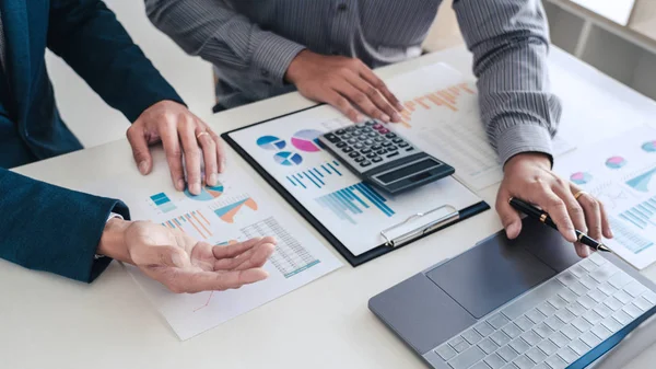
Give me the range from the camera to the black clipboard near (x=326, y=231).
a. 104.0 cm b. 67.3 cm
a
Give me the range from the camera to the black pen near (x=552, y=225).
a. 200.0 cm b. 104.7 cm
b
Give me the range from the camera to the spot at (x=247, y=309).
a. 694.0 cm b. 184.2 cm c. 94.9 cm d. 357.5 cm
c
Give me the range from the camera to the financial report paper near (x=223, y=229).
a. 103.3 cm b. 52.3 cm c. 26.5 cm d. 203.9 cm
a
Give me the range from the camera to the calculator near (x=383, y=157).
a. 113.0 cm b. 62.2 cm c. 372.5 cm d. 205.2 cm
a
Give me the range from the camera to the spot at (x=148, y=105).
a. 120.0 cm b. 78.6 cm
a
